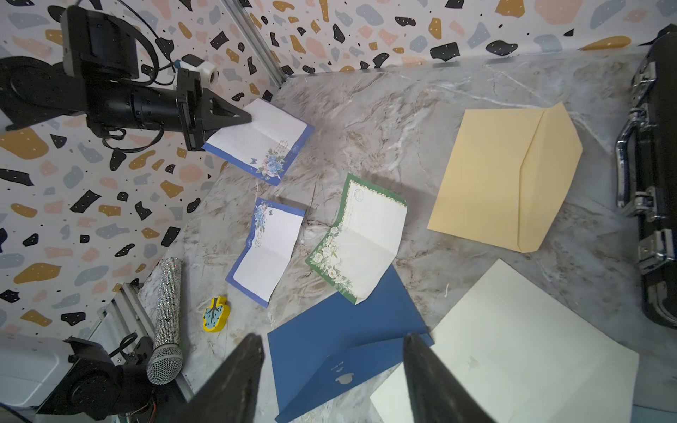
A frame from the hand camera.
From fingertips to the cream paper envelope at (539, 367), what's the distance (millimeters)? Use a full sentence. The separation between the fingertips and the cream paper envelope at (539, 367) measures 259 millimeters.
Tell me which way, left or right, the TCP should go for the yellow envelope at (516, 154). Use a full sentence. To line up with the yellow envelope at (516, 154), the gripper must shift right.
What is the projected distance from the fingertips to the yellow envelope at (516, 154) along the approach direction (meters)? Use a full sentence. The forward distance from the fingertips along the approach axis to the yellow envelope at (516, 154) is 0.272 meters.
